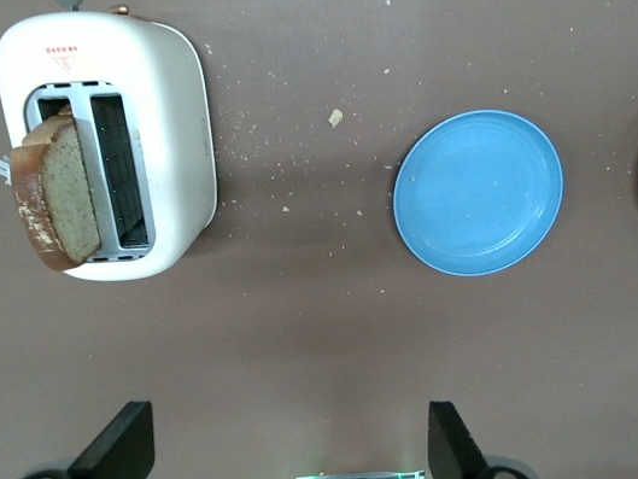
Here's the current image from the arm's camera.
range the toaster at (180, 121) to the blue plate at (479, 191) (millimetres)	349
measured depth of the toaster at (180, 121) (millimetres)	413
camera-to-point at (163, 444) distance (millimetres)	684
sensor-to-point at (413, 319) distance (millimetres)	620
distance the point at (113, 422) to the point at (634, 311) (millimetres)	689
the blue plate at (479, 191) z-depth (millimetres)	556
depth reading for the point at (113, 422) (millimetres)	134
the point at (100, 322) range from camera (millimetres)	613
